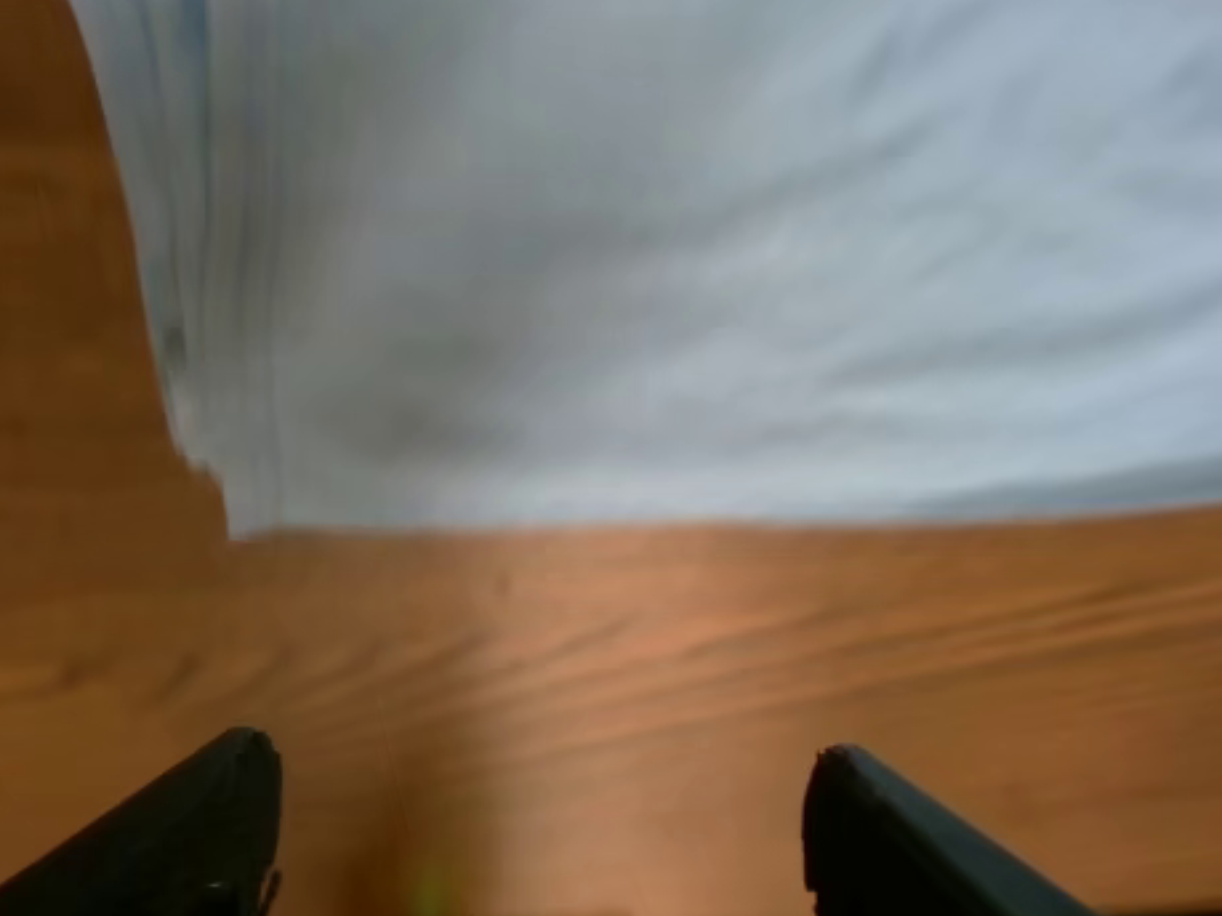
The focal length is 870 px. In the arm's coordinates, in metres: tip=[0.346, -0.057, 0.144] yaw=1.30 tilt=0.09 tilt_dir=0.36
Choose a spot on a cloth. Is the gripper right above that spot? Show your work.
Cloth: at (618, 254)
Spot straight below the gripper: (514, 303)
Gap right in the picture: about 0.027 m
Gap up in the picture: about 0.013 m
Picture right, in the arm's axes = (cos(yaw), sin(yaw)) = (cos(1.30), sin(1.30)) = (0.267, 0.964)
Picture up, in the arm's axes = (-sin(yaw), cos(yaw)) = (-0.964, 0.267)
Move = gap right * picture right + gap up * picture up = 0.027 * (0.267, 0.964) + 0.013 * (-0.964, 0.267) = (-0.005, 0.029) m
New position = tip + move = (0.346, -0.057) + (-0.005, 0.029) = (0.341, -0.028) m
Length of the move = sqrt((-0.005)^2 + 0.029^2) = 0.029 m
Lined up (within 0.02 m)? 0.029 >= 0.02, so no
